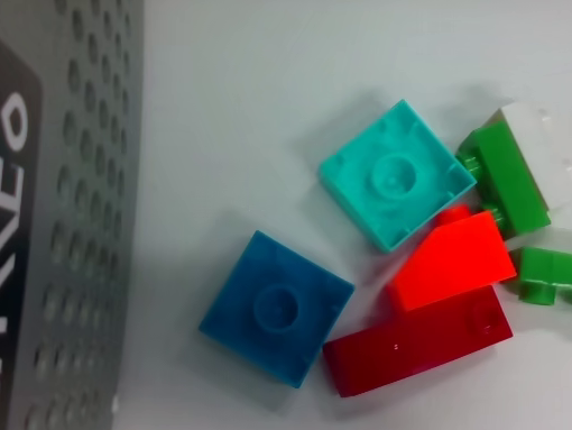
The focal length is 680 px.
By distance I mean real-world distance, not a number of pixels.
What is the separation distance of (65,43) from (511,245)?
13.7 centimetres

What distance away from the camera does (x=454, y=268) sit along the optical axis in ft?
0.613

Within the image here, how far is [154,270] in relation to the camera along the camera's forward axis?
196 mm

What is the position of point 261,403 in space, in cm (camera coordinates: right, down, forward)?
(-0.7, 5.3, 19.1)

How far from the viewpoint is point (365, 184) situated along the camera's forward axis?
0.194 m

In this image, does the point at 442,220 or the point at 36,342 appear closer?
the point at 36,342

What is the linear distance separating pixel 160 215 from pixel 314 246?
4.6 cm

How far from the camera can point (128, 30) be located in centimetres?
17.4

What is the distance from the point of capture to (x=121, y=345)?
0.185 meters

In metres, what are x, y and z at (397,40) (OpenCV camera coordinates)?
(0.034, -0.053, 0.212)

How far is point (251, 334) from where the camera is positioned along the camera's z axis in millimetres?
186

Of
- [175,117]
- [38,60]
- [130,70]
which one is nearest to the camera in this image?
[38,60]

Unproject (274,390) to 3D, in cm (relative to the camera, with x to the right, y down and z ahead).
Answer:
(-0.3, 4.9, 19.2)

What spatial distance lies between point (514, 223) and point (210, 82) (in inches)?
3.80

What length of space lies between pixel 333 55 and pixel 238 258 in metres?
0.069

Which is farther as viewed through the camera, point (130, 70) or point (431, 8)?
point (431, 8)

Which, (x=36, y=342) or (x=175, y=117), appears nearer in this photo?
(x=36, y=342)

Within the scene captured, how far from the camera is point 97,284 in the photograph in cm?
15.0

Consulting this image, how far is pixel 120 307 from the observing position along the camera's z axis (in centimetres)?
17.8

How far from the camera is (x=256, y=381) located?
0.192 meters

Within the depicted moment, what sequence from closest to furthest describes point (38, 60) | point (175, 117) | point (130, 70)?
point (38, 60) → point (130, 70) → point (175, 117)

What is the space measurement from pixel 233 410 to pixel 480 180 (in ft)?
0.312

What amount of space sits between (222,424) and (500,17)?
14.7cm
